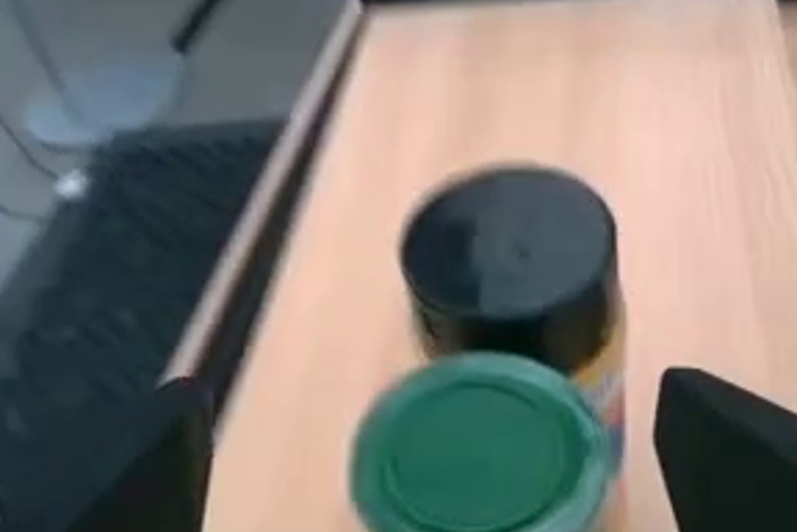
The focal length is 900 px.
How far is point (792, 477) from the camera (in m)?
0.078
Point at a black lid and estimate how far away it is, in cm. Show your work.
Location: (510, 261)
Edges: (401, 250), (612, 276)
Size in pixels = √((612 − 401)² + (276 − 250)²) = 213 px
Real size ≈ 4.3 cm
Depth = focal length × real size / size in pixels = 900 × 4.3 / 213 = 18.2 cm
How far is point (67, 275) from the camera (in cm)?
83.3
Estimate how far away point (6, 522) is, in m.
0.068
